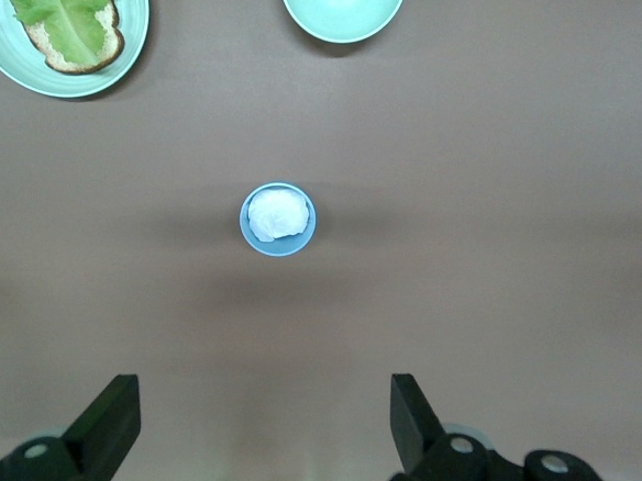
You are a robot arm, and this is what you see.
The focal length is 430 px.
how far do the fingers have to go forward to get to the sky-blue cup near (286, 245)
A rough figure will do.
about 34cm
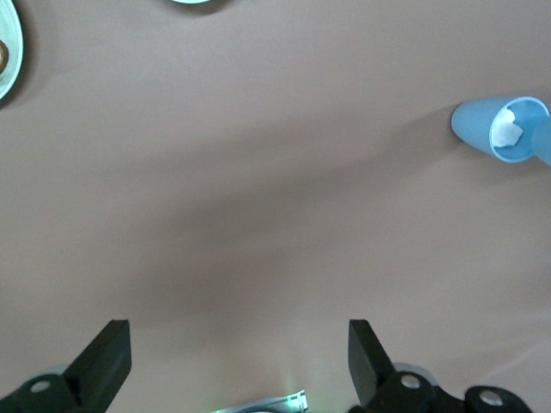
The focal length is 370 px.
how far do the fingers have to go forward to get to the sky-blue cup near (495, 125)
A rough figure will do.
about 29cm
